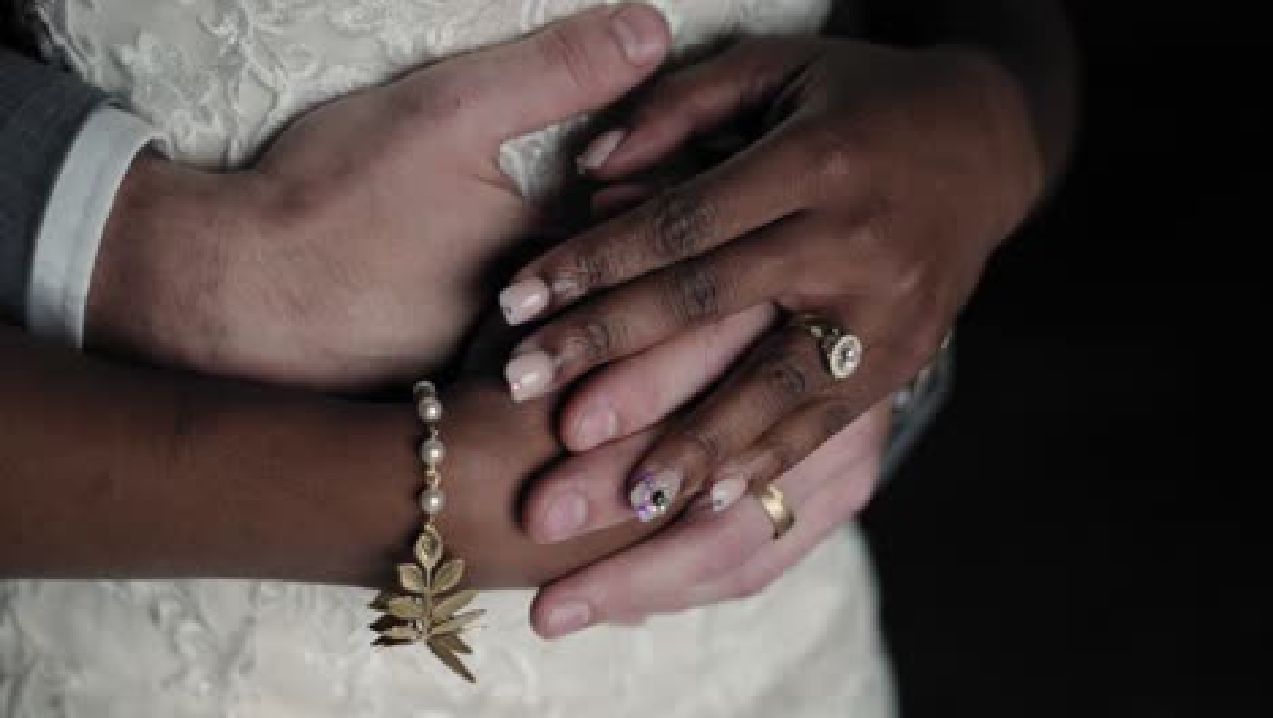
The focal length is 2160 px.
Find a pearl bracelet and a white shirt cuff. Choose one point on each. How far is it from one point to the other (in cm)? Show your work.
Pearl bracelet: pixel (431, 567), depth ≈ 65.5 cm
White shirt cuff: pixel (80, 221), depth ≈ 66.2 cm
Gap in the image plane ≈ 15.1 cm
Depth gap = 66.2 - 65.5 = 0.7 cm
Straight-line distance = √(gap in the image plane² + depth gap²) = √(15.1² + 0.7²) = 15.1 cm
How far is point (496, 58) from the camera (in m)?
0.676
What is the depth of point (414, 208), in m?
0.672
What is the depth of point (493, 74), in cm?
67.1
